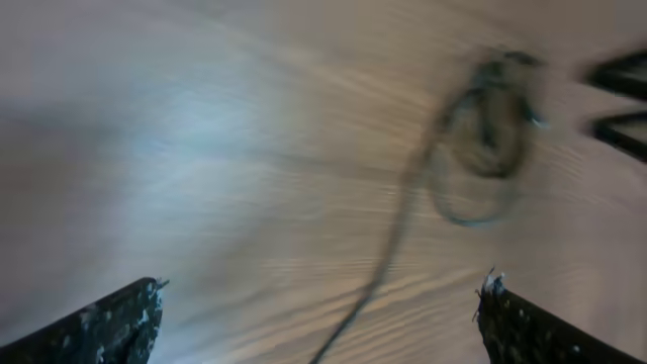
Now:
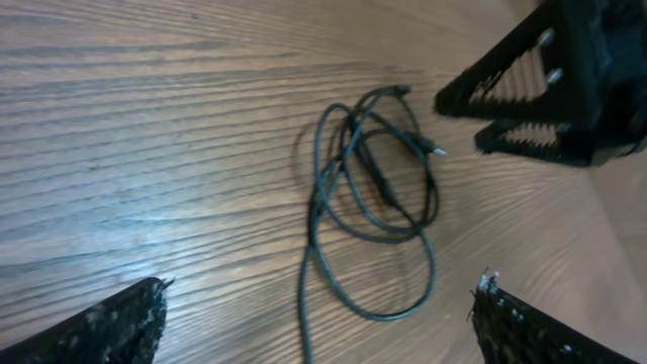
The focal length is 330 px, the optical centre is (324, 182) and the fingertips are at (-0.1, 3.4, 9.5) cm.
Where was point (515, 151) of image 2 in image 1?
[618, 141]
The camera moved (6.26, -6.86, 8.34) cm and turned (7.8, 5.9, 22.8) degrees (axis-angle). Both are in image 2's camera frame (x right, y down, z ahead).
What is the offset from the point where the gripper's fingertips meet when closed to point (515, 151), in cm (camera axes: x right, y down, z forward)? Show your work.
Same point in image 1: (618, 141)
Lens distortion: small
Without the rotation = (618, 141) rotated by (-7.8, -5.9, -22.8) degrees = (530, 93)
Shift in y = 93 − 151 = -58 px
Pixels from centre = 93 − 182 = -89 px
Depth = (focal length × move down − pixels from centre × move ahead) ÷ shift = (330 × (-6.86) − (-89) × 8.34) ÷ (-58) = (-2263.8 − (-742.26)) ÷ (-58) = -1521.54 ÷ (-58) = 26.2 cm
Right of the camera = (x − centre x) × depth ÷ focal length = (515 − 324) × 26.2 ÷ 330 = 15.2 cm
Down from the camera = (y − centre y) × depth ÷ focal length = (151 − 182) × 26.2 ÷ 330 = -2.5 cm
Offset = (right, down, depth) − fingertips = (15.2, -2.5, 26.2) − (-0.1, 3.4, 9.5) = (15.3, -5.9, 16.7) cm
Between the fingers? no
